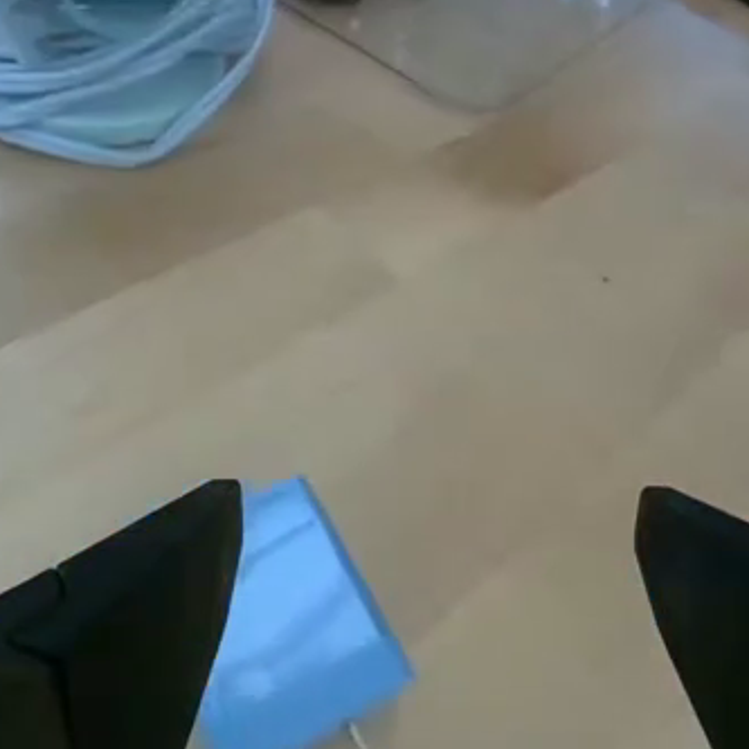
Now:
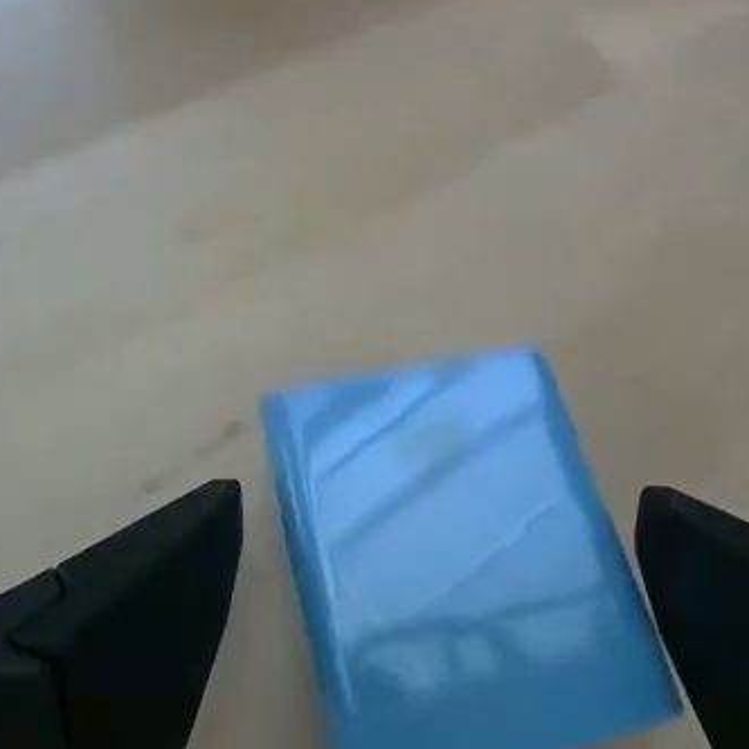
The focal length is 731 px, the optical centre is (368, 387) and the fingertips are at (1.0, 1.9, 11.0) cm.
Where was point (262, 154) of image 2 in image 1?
[130, 348]
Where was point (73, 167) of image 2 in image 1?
out of view
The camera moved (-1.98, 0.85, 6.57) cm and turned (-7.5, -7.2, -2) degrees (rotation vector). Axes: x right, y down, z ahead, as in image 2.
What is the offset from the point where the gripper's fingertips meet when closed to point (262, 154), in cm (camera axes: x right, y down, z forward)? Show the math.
Match in image 1: (130, 348)
Lens distortion: small
Without the rotation = (130, 348) rotated by (7.5, 7.2, 2) degrees = (228, 247)
Shift in y = 247 - 154 = 93 px
Pixels from centre = 247 - 387 = -140 px
Depth = (focal length * move down - pixels from centre * move ahead) / shift = (731 * 0.85 - (-140) * 6.57) / 93 = (621.35 - (-919.8)) / 93 = 1541.15 / 93 = 16.6 cm
Right of the camera = (x - centre x) * depth / focal length = (262 - 368) * 16.6 / 731 = -2.4 cm
Down from the camera = (y - centre y) * depth / focal length = (154 - 387) * 16.6 / 731 = -5.3 cm
From the fingertips = (right, down, depth) - fingertips = (-2.4, -5.3, 16.6) - (1.0, 1.9, 11.0) = (-3.4, -7.2, 5.6) cm
If I closed now, would that point be between the fingertips? no
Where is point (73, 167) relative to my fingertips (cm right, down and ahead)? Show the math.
Match in image 1: out of view, so can't triangulate
Estimated depth ~ 15.0 cm
Right of the camera = (x - centre x) * depth / focal length = (73 - 368) * 15.0 / 731 = -6.1 cm
Down from the camera = (y - centre y) * depth / focal length = (167 - 387) * 15.0 / 731 = -4.5 cm
From the fingertips = (right, down, depth) - fingertips = (-6.1, -4.5, 15.0) - (1.0, 1.9, 11.0) = (-7.1, -6.4, 4.0) cm
If I closed now, would that point be between the fingertips? no
